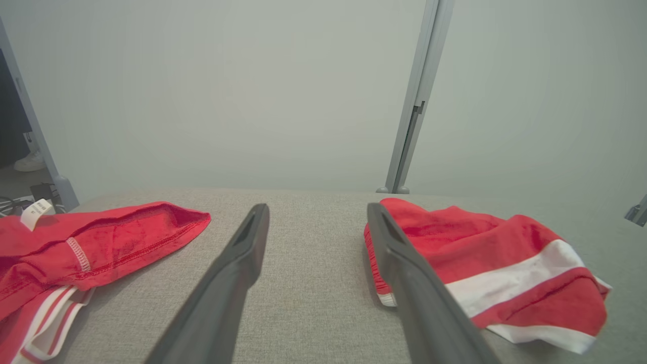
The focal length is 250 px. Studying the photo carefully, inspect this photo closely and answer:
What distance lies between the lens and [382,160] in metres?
0.737

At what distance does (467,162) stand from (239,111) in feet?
2.241

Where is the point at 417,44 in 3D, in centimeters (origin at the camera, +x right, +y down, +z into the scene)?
(23.5, -32.0, 59.7)

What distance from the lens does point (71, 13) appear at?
1.678 ft

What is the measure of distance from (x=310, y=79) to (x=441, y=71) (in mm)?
338

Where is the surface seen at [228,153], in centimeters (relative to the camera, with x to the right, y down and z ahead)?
(-25.4, -6.4, 69.3)

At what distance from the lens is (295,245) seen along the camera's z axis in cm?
30.4

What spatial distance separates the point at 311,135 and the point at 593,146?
90.5 centimetres

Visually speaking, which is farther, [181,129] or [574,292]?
[181,129]

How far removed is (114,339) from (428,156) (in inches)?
30.21

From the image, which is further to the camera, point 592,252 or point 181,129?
point 181,129

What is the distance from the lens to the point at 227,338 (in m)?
0.065

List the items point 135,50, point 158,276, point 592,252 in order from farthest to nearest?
point 135,50 > point 592,252 > point 158,276

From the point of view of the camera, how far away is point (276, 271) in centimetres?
26.4

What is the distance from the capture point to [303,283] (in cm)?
25.2

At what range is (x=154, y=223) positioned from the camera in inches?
10.81

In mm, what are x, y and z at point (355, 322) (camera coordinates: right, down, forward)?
(31, 128, 218)

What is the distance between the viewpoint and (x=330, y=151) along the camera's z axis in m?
0.712

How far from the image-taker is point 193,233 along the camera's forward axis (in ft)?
1.010

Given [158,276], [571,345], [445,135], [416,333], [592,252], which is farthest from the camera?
[445,135]

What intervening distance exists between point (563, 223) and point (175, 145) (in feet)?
2.842

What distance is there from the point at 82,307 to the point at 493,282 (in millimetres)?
370

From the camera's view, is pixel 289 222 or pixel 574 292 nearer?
pixel 574 292
